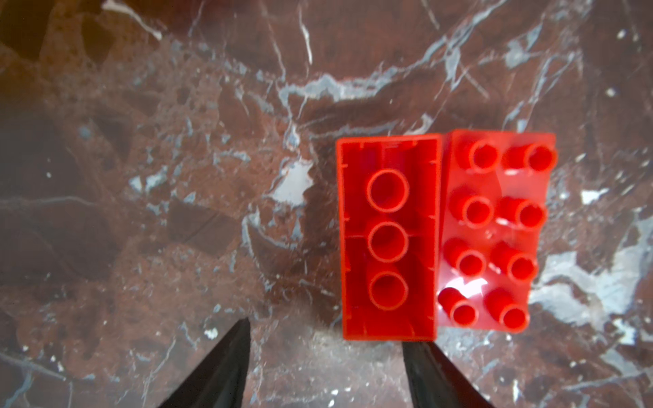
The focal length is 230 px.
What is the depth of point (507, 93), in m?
0.09
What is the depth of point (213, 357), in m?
0.07
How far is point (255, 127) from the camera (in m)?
0.10
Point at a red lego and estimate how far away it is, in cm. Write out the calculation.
Location: (388, 169)
Edges: (340, 237), (438, 237)
Size in the image = 438 - 340 = 98 px
Physical size ≈ 3.1 cm
Depth = focal length × physical size / size in the image = 230 × 3.1 / 98 = 7.3 cm
